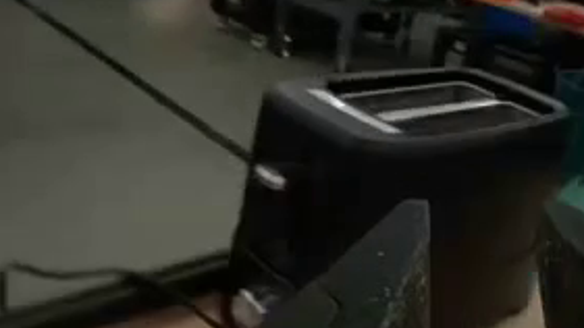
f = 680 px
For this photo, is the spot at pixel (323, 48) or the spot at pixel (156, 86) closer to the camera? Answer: the spot at pixel (156, 86)
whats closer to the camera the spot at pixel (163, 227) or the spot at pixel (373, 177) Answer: the spot at pixel (373, 177)
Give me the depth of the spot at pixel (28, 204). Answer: roughly 2.30 m
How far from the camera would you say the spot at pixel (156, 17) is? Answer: roughly 4.52 m
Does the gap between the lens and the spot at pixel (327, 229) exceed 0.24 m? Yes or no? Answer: yes
